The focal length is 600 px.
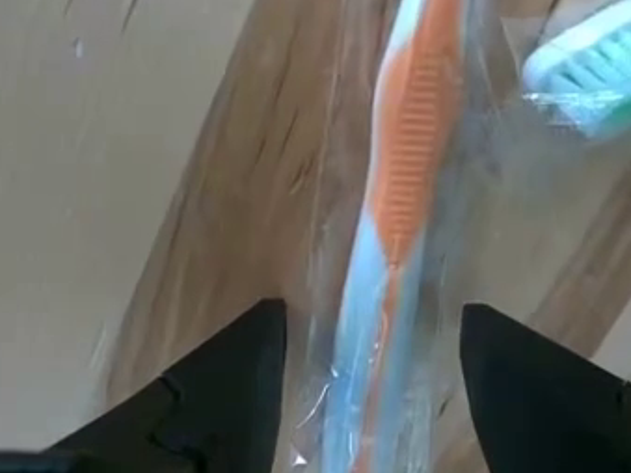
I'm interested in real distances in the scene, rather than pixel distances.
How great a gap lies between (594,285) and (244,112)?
6.8cm

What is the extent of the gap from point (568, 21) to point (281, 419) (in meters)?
0.081

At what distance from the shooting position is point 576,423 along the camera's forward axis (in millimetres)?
67

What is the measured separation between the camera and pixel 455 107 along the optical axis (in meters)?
0.091

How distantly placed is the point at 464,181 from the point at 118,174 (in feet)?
0.175

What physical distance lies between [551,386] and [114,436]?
0.051 meters

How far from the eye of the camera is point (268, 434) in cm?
9.5

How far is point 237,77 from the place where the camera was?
3.39 inches

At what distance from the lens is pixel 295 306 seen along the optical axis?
3.96 inches

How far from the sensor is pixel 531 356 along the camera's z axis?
3.26 inches

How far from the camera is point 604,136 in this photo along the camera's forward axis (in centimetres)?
9.3

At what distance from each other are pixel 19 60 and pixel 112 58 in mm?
12

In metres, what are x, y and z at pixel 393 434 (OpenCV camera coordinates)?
(0.014, 0.036, 0.109)

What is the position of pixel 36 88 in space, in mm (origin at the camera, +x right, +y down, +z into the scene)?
(-39, -21, 83)

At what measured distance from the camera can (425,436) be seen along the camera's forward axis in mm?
112

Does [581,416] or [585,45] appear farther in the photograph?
[585,45]

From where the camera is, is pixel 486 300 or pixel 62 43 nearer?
pixel 62 43

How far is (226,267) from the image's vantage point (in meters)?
0.097

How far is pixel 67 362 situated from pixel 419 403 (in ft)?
0.201

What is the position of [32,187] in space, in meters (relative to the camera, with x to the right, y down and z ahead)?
(-0.041, -0.007, 0.088)
